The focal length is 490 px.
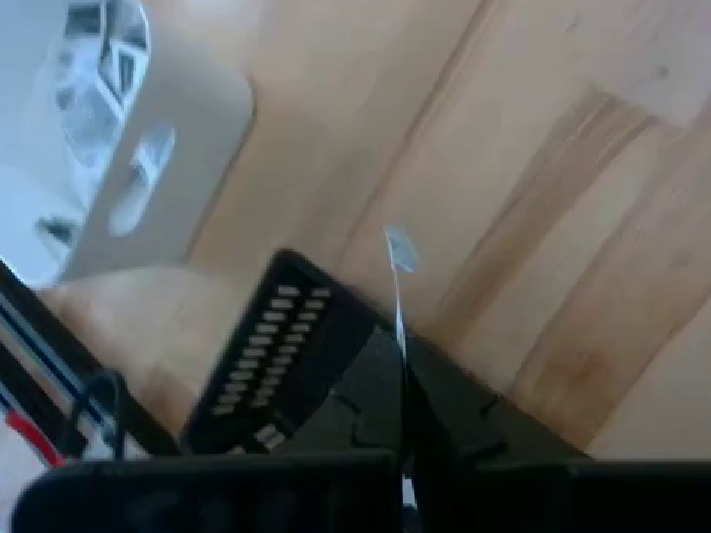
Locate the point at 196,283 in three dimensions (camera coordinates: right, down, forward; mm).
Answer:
(-93, 10, 287)

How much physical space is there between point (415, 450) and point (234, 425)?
17.8cm

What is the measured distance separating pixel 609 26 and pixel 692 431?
164 millimetres

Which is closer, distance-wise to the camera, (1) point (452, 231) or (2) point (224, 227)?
(1) point (452, 231)

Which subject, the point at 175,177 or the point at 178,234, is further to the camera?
the point at 178,234

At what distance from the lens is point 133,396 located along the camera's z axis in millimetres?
313

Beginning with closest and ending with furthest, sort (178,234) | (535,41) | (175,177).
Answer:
1. (535,41)
2. (175,177)
3. (178,234)

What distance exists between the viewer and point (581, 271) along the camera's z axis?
0.202m

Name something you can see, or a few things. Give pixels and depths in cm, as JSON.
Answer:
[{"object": "thin white packet", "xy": [399, 268], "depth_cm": 23.5}]

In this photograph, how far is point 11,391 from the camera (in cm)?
34.2

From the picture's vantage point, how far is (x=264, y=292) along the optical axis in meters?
0.205

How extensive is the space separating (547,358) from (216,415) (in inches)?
6.02

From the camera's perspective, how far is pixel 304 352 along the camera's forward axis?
25.3 cm

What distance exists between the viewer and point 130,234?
239mm

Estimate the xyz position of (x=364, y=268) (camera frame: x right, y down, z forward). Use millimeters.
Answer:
(4, 1, 243)

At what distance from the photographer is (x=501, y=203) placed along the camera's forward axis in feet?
0.704

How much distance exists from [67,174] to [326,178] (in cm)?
18.8

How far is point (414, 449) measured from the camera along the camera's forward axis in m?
0.087
